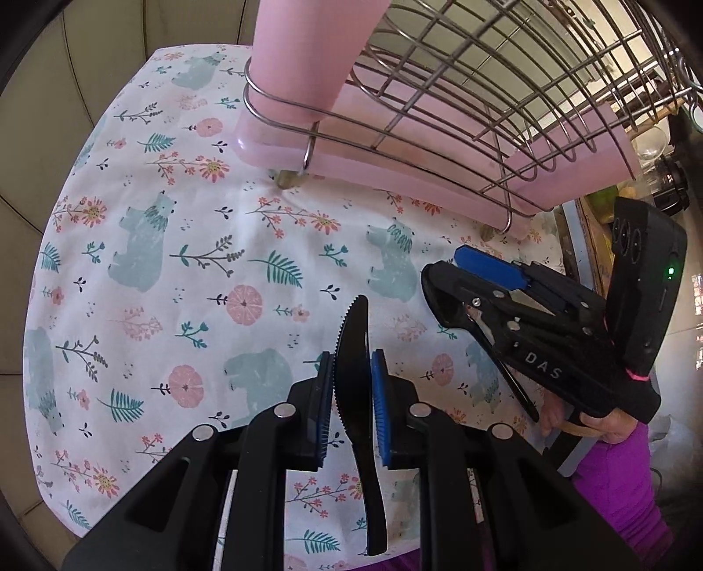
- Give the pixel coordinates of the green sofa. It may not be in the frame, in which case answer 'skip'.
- skip
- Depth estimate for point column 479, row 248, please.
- About 19.2 cm.
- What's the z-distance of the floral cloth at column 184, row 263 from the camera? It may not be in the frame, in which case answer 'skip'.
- About 11.1 cm.
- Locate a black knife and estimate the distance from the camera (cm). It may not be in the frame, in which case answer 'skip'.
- column 358, row 395, 11.3 cm
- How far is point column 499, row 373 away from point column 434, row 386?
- About 6.3 cm.
